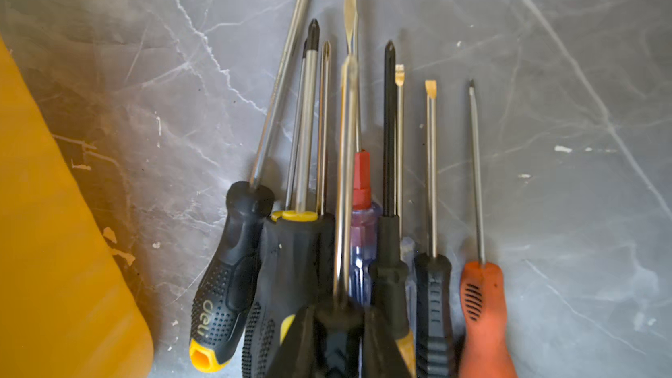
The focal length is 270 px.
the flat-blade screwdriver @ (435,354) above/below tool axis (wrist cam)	down: 0.03m
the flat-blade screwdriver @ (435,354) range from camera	0.12m
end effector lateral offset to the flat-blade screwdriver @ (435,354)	right: 0.05m
